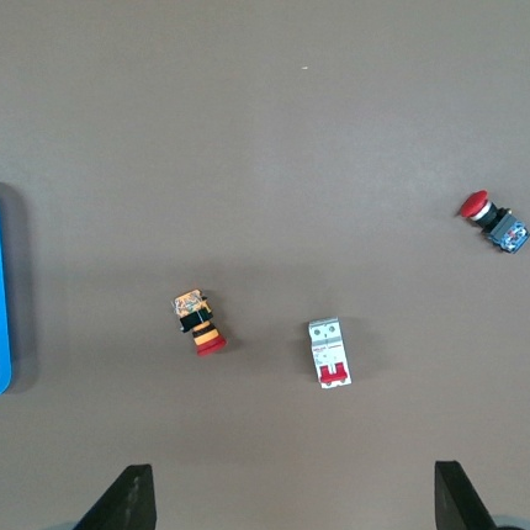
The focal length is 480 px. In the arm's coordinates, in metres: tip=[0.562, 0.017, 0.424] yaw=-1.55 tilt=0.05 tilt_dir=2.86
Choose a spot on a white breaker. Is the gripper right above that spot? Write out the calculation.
White breaker: at (332, 369)
Spot straight below the gripper: (318, 288)
Gap right in the picture ≈ 0.014 m
Gap up in the picture ≈ -0.082 m
Picture right, in the arm's axes = (cos(yaw), sin(yaw)) = (cos(-1.55), sin(-1.55)) = (0.021, -1.000)
Picture up, in the arm's axes = (-sin(yaw), cos(yaw)) = (1.000, 0.021)
Move = gap right · picture right + gap up · picture up = 0.014 · (0.021, -1.000) + (-0.082) · (1.000, 0.021) = (-0.082, -0.016) m
Target = tip + move = (0.562, 0.017) + (-0.082, -0.016) = (0.480, 0.001) m
Length of the move = √((-0.082)² + (-0.016)²) = 0.084 m
Lined up (within 0.02 m)? 0.084 ≥ 0.02, so no
